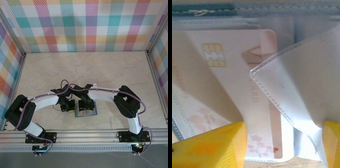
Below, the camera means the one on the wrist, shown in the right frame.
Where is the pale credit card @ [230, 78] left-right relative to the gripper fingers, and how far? 1.1 in to the left
